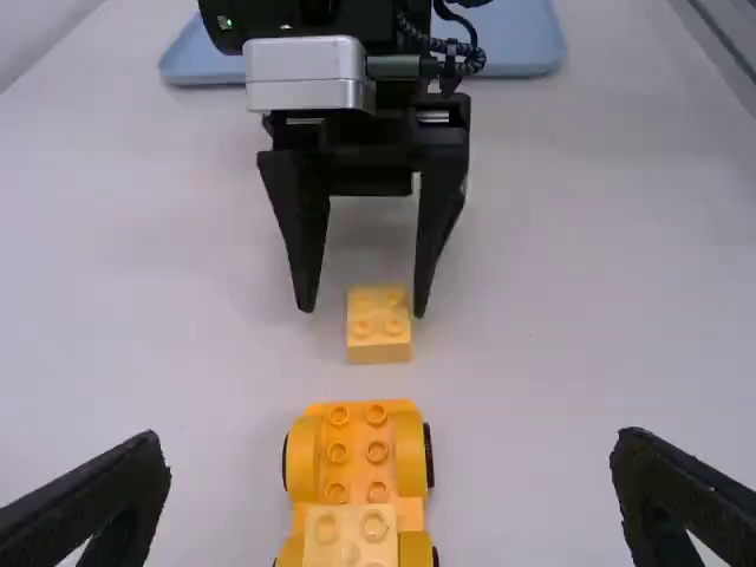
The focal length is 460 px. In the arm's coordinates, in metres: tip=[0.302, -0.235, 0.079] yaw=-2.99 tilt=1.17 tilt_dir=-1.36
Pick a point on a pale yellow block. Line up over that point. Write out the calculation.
Pale yellow block: pixel (350, 538)
Where the gripper would land: (421, 543)
Gap right in the picture ≈ -0.024 m
Gap up in the picture ≈ 0.002 m
Picture right, in the arm's axes = (cos(yaw), sin(yaw)) = (cos(-2.99), sin(-2.99)) = (-0.989, -0.151)
Picture up, in the arm's axes = (-sin(yaw), cos(yaw)) = (0.151, -0.989)
Move = gap right · picture right + gap up · picture up = -0.024 · (-0.989, -0.151) + 0.002 · (0.151, -0.989) = (0.024, 0.002) m
Target = tip + move = (0.302, -0.235) + (0.024, 0.002) = (0.326, -0.233) m
Length of the move = √(0.024² + 0.002²) = 0.024 m
Already lined up (within 0.02 m)? 0.024 ≥ 0.02, so no
